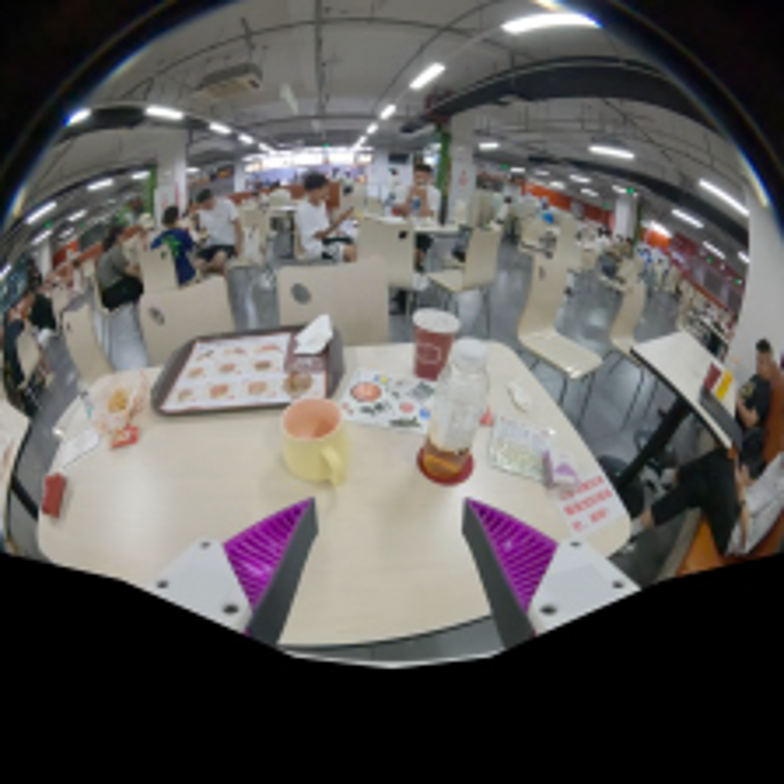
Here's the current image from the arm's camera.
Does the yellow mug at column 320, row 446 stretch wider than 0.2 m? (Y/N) N
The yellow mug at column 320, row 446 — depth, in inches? approx. 14.7 in
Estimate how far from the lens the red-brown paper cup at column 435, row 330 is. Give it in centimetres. approx. 54.5 cm
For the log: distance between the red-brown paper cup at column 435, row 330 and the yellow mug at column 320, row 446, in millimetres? approx. 300 mm
